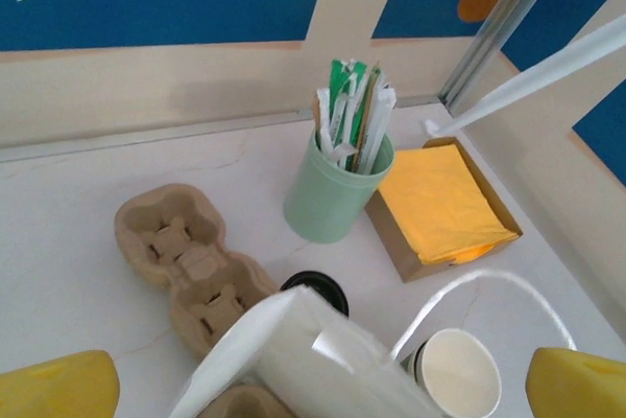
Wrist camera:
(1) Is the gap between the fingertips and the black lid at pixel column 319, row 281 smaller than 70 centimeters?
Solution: Yes.
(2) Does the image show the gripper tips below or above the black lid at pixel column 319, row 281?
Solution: Below.
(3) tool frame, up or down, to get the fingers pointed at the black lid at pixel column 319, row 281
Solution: Down.
